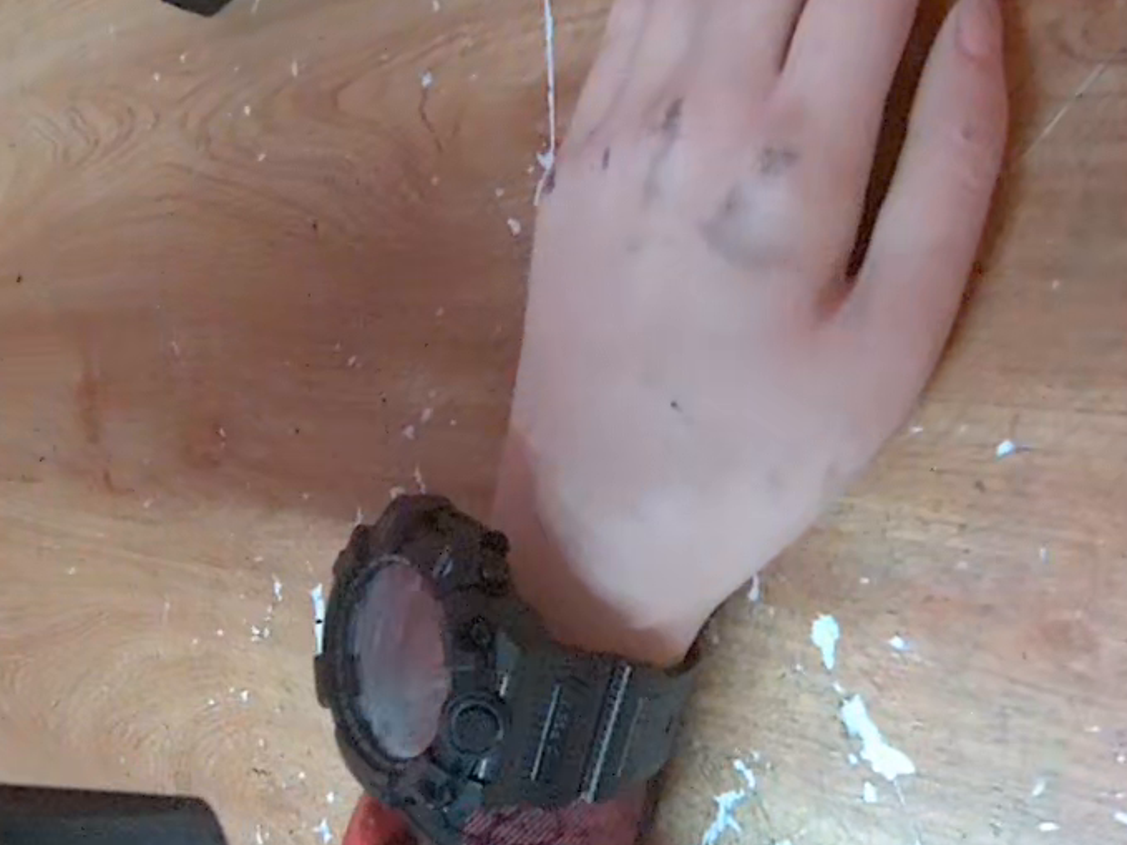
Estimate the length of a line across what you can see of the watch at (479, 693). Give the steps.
Actual span ~ 7.2 cm
Edge pixels: (325, 605), (640, 786)
Apparent span = sqrt((640 - 325)**2 + (786 - 605)**2) = 363 px
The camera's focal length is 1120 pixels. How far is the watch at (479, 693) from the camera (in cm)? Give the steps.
Distance from the camera = focal length * actual span / apparent span = 1120 * 7.2 / 363 = 22.2 cm
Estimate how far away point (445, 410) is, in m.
0.300
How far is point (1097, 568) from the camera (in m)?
0.189
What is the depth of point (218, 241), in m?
0.378
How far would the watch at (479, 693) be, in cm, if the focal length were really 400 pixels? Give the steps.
Distance from the camera = focal length * actual span / apparent span = 400 * 7.2 / 363 = 7.9 cm
